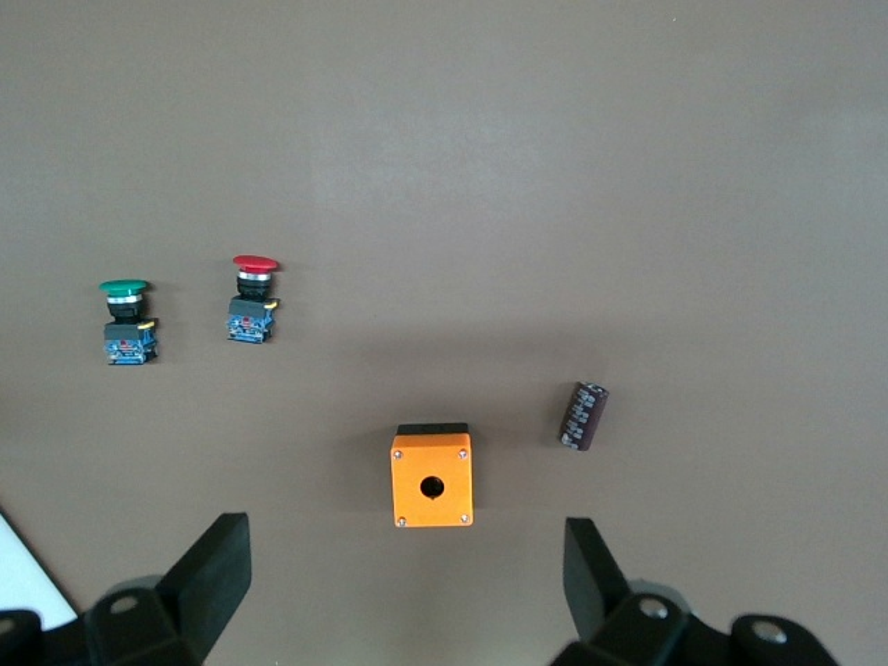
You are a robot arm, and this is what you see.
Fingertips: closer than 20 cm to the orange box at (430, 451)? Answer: no
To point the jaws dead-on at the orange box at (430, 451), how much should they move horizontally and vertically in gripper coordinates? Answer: left 0.1 cm / down 8.2 cm
